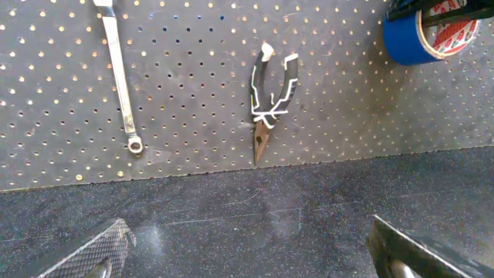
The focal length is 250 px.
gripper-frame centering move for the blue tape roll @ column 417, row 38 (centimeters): right: 18.6; up: 5.0
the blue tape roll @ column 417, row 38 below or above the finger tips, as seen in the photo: above
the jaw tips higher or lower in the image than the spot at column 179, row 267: higher
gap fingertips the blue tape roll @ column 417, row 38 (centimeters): 31.5
